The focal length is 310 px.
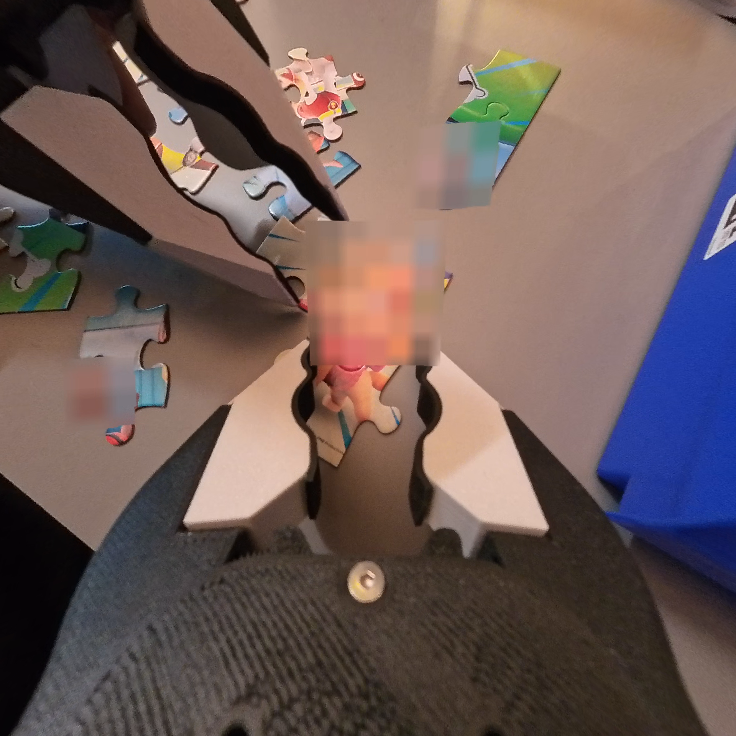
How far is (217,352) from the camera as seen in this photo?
6.33 inches

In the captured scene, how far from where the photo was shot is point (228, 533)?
0.060 metres

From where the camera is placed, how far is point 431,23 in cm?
22.0

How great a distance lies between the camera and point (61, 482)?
146 millimetres

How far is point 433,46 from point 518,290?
19.2 cm

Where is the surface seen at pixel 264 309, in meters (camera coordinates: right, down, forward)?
(-0.056, -0.031, 0.166)

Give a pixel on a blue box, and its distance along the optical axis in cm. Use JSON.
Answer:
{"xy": [677, 358], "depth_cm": 12.2}

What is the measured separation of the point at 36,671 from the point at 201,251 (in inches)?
8.34

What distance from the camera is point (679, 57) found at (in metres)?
0.199

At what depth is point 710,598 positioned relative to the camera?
12.2 centimetres

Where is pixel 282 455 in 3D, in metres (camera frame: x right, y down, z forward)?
(-0.021, 0.022, 0.076)

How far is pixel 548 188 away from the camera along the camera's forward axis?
17.8 centimetres

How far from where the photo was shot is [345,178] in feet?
0.612

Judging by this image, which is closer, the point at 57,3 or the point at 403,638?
the point at 403,638

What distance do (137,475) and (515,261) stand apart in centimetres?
21.8

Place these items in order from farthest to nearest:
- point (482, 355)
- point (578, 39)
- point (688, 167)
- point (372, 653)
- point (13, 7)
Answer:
1. point (578, 39)
2. point (688, 167)
3. point (482, 355)
4. point (13, 7)
5. point (372, 653)

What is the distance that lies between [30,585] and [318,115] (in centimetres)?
30.6

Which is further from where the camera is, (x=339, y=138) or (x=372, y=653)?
(x=339, y=138)
